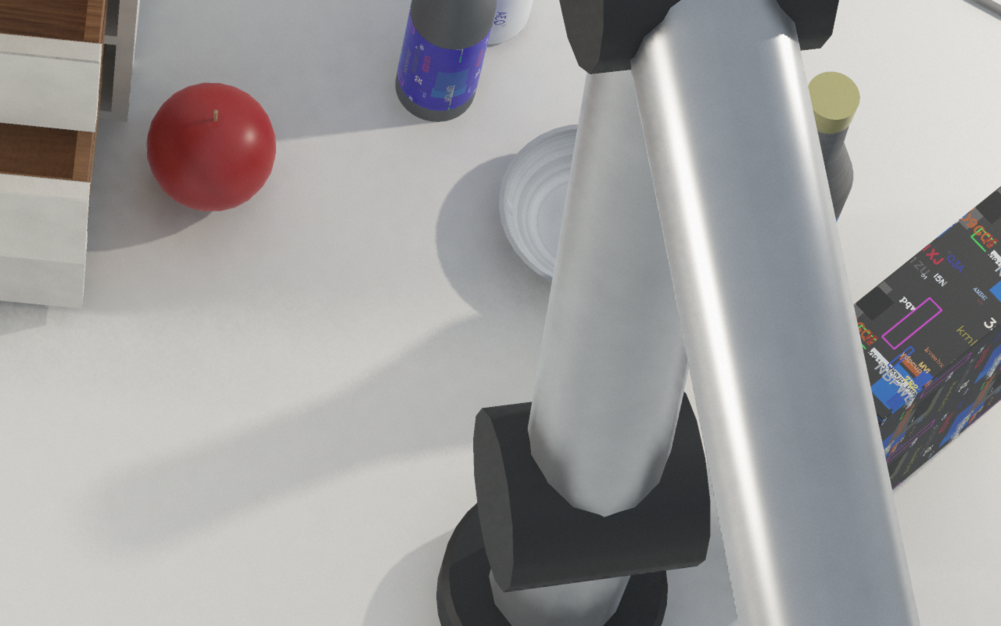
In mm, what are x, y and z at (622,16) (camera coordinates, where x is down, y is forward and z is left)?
(-130, 1806, -53)

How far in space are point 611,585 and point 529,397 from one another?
19.8 centimetres

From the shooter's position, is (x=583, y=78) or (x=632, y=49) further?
(x=583, y=78)

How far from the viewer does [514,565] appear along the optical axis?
217.6cm

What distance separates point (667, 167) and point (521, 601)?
546 millimetres

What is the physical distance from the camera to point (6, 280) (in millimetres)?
2378

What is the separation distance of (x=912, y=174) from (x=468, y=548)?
0.390m

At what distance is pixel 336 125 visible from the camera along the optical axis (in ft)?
8.172

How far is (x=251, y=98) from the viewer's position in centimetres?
242.8

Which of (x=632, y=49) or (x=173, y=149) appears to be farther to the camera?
(x=173, y=149)

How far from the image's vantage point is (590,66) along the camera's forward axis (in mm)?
1843

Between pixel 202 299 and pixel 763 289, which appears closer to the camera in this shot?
pixel 763 289

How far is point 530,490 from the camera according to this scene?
85.26 inches

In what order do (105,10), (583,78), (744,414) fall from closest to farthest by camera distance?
(744,414)
(105,10)
(583,78)

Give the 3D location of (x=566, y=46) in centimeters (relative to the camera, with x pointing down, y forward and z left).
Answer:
(-16.3, 253.3, -4.1)

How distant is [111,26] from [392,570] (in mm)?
353

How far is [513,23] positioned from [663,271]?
54.0cm

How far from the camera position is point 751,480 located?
1749 millimetres

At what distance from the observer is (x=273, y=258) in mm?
2449

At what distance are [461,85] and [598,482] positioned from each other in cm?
39.4

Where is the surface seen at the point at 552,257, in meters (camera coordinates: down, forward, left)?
(-0.033, 2.466, -0.031)

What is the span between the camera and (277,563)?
236.8cm

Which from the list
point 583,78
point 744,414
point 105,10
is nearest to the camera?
point 744,414
